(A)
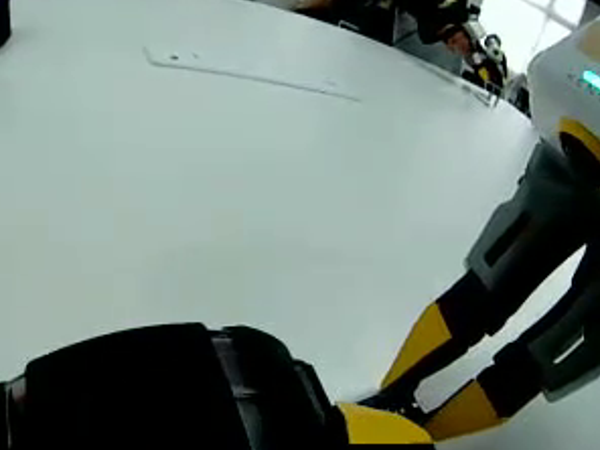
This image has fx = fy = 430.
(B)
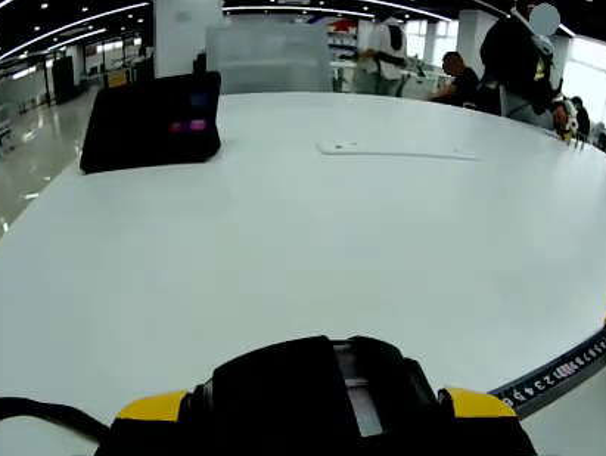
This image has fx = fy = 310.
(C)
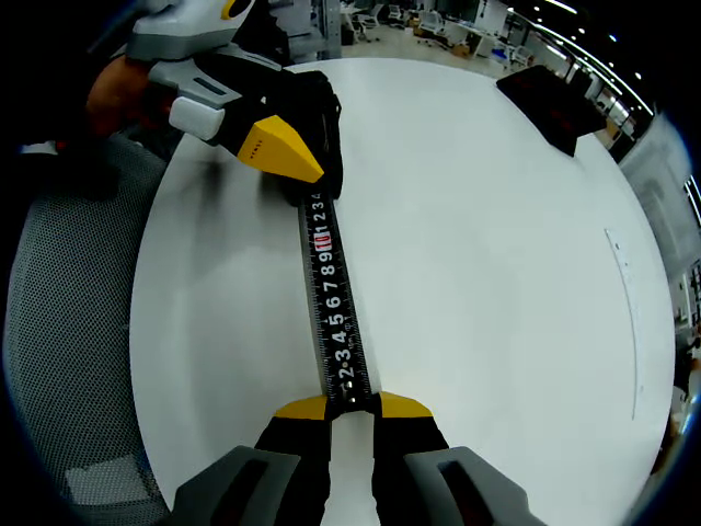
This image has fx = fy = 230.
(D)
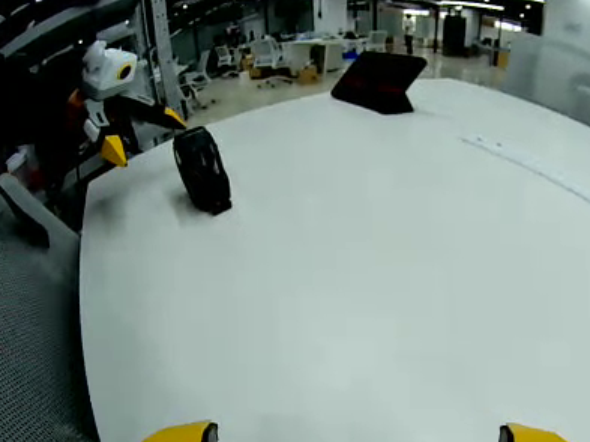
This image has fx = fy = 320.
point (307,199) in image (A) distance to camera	12.6 inches
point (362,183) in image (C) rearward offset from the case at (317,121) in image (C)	2.2 inches
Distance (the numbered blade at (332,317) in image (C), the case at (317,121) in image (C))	4.6 inches
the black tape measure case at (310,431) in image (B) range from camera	2.5 inches
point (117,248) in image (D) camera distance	12.8 inches
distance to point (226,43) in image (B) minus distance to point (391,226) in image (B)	26.7 inches
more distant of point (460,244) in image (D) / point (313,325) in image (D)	point (460,244) in image (D)
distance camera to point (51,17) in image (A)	17.6 inches
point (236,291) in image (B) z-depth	8.6 inches
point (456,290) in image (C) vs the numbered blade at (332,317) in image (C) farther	point (456,290) in image (C)
